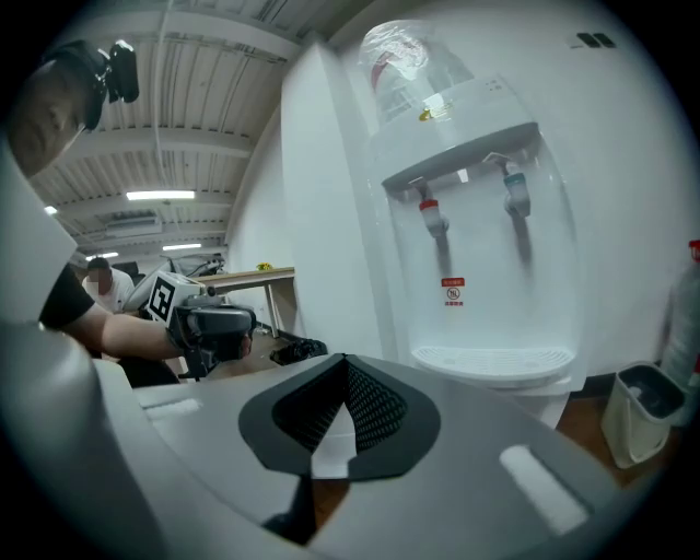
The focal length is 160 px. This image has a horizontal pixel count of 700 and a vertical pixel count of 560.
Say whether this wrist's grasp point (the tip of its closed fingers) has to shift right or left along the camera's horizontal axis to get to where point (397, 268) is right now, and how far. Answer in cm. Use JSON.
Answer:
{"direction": "right", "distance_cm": 8.6}

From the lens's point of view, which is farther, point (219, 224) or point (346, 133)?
point (219, 224)

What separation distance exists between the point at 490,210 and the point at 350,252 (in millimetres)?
462

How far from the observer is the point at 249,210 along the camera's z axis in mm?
2358

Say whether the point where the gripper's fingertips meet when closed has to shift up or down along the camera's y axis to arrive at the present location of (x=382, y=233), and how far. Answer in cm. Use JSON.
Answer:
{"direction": "up", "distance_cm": 12.7}

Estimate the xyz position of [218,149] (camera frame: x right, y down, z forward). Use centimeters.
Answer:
(-195.3, -188.2, 168.5)

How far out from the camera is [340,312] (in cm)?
68.5

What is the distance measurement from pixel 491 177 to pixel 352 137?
68.3 centimetres

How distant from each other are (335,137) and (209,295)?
73.9cm

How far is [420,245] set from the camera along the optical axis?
0.864 ft

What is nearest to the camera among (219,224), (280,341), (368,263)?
(368,263)

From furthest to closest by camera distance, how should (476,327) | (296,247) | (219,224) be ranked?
(219,224) > (296,247) > (476,327)

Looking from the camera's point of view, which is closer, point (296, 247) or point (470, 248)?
point (470, 248)

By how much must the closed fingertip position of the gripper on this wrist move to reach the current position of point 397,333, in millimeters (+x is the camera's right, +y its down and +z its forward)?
(92, 49, 171)

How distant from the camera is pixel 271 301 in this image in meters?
2.09

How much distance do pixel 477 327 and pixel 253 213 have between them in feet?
9.26

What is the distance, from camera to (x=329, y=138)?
0.60 metres

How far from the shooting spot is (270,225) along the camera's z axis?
176.9 cm

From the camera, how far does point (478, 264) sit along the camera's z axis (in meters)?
0.21

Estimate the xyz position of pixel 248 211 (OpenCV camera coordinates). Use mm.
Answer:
(-1691, -1077, 2412)

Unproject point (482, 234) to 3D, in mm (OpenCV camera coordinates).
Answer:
(192, -59, 196)

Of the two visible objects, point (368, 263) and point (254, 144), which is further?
point (254, 144)

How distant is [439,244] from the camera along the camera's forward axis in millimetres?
244

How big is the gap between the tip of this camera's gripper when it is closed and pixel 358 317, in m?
0.52

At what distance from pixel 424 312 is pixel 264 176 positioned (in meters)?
2.44

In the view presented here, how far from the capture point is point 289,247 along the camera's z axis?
1473mm

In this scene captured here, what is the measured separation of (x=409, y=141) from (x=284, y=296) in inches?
68.89
